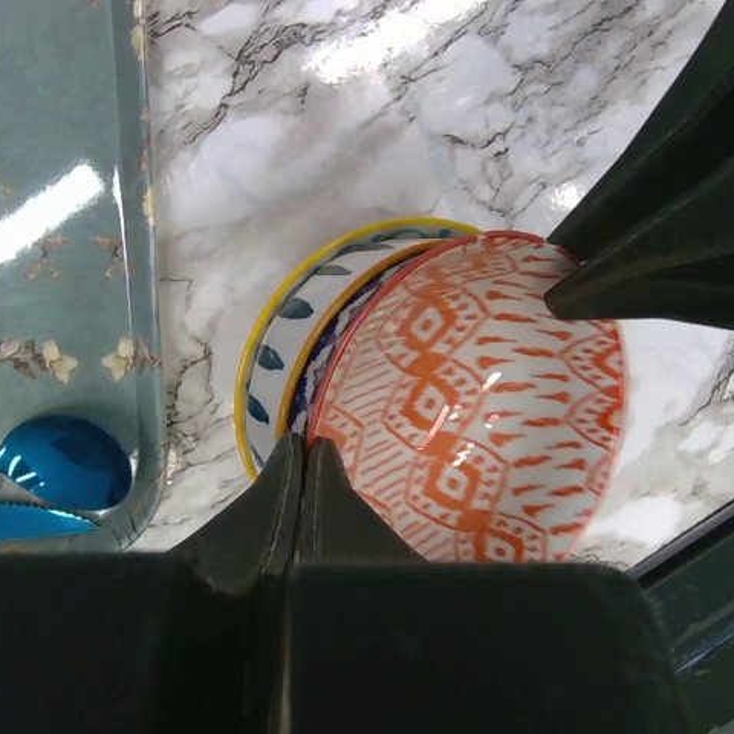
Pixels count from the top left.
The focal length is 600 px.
Question: Scanning this image right to left, as in Arabic, would you reach the tray at (0, 279) before or after the centre? Answer in JSON.
Answer: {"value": "after"}

Question: To set a cup down as far from the tray at (0, 279) as possible, which side of the image should it go on, right or left? Answer in JSON.
Answer: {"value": "right"}

